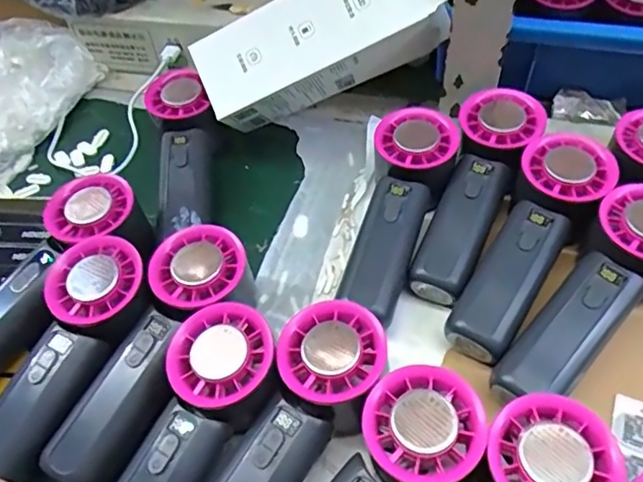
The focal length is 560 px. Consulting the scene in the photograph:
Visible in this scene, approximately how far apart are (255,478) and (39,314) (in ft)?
0.563

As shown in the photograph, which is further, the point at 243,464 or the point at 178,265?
the point at 178,265

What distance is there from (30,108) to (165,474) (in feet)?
1.081

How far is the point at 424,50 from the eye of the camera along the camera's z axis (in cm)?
43.6

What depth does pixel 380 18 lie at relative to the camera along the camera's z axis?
393mm

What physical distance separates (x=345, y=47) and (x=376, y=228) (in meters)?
0.136

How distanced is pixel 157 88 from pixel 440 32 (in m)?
0.222

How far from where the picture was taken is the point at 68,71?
480 mm

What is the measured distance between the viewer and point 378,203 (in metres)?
0.366

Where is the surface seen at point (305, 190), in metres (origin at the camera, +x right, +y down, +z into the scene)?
(-0.012, -0.039, 0.426)

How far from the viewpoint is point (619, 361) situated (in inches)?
13.31

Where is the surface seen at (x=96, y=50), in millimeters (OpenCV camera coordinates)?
(-212, -180, 525)

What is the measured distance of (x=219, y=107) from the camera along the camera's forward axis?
0.416m

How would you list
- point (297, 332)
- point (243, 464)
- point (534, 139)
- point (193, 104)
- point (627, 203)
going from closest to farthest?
point (243, 464) < point (297, 332) < point (627, 203) < point (534, 139) < point (193, 104)

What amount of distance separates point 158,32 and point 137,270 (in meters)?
0.259

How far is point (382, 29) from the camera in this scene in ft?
1.292

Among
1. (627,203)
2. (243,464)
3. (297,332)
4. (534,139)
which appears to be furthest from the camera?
(534,139)

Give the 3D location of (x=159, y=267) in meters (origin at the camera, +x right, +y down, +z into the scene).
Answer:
(-0.096, 0.016, 0.329)

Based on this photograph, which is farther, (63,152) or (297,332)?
(63,152)

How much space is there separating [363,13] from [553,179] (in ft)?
0.571

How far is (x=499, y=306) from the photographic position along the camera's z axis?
0.321 meters

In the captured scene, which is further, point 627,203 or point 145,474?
point 627,203

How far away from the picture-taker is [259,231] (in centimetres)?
40.1
